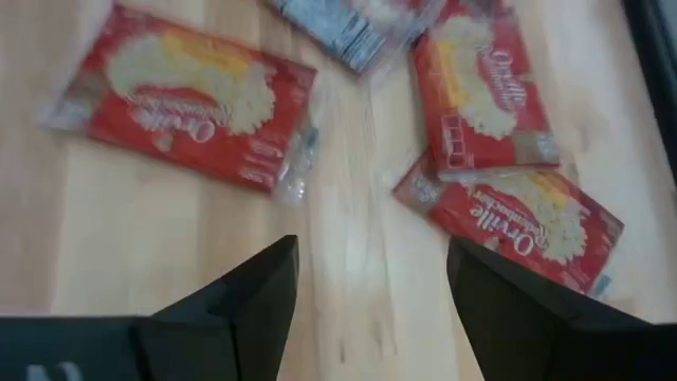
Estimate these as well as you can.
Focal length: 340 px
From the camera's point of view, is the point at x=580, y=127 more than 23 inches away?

Nope

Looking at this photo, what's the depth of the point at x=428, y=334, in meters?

0.246 meters

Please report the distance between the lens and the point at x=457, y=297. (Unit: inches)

3.8 inches

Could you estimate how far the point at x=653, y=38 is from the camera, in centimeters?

31.4 centimeters

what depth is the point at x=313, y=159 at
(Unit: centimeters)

26.3 centimeters

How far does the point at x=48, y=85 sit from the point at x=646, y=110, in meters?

0.501 meters

